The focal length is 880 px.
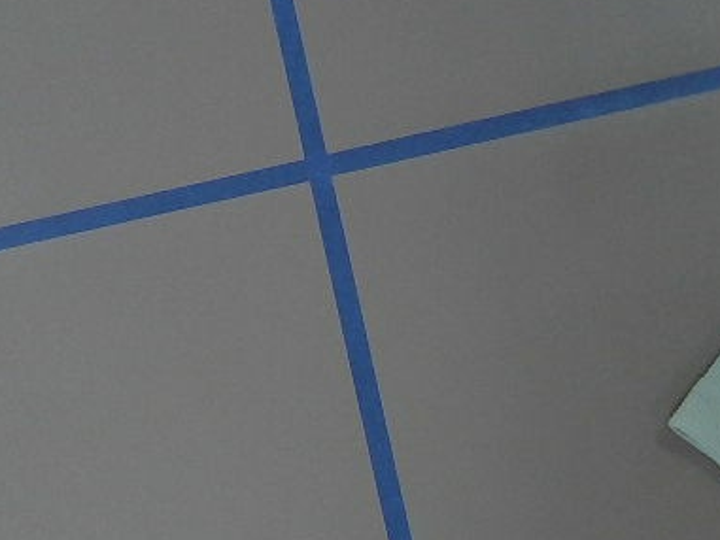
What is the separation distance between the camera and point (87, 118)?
1.284ft

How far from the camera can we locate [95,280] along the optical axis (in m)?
0.383

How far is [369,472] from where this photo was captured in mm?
377

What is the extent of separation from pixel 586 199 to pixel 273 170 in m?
0.137

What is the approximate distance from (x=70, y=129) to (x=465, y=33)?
18.0 cm

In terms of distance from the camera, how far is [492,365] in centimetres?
38.4

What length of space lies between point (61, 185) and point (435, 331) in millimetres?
178

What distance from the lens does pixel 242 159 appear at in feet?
1.284

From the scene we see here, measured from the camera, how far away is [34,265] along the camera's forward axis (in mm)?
383

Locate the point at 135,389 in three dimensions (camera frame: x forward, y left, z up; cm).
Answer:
(37.8, 9.9, -5.3)

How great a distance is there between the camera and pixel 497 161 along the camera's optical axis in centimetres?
39.5

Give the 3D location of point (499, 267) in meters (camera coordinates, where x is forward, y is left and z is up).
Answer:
(0.390, -0.061, 0.001)

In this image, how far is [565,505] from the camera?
1.241ft

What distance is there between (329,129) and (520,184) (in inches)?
3.42

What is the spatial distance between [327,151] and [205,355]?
10.5cm

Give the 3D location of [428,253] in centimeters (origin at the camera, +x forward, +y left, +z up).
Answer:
(38.9, -2.9, 0.7)

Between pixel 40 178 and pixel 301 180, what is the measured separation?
117 mm

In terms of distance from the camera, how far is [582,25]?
40.3cm
